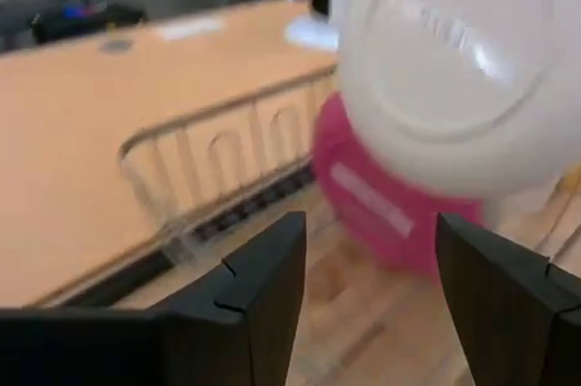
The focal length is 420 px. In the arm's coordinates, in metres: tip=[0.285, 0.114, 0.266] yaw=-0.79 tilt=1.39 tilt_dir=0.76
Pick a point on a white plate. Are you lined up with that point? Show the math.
White plate: at (501, 33)
Going straight down, the gripper lands: below the picture
Gap right in the picture ~ 0.073 m
Gap up in the picture ~ 0.128 m
Picture right, in the arm's axes = (cos(yaw), sin(yaw)) = (cos(-0.79), sin(-0.79)) = (0.704, -0.710)
Picture up, in the arm's axes = (-sin(yaw), cos(yaw)) = (0.710, 0.704)
Move = gap right * picture right + gap up * picture up = 0.073 * (0.704, -0.710) + 0.128 * (0.710, 0.704) = (0.142, 0.038) m
New position = tip + move = (0.285, 0.114) + (0.142, 0.038) = (0.427, 0.152) m
Length of the move = sqrt(0.142**2 + 0.038**2) = 0.147 m
Lined up (within 0.02 m)? 0.147 >= 0.02, so no
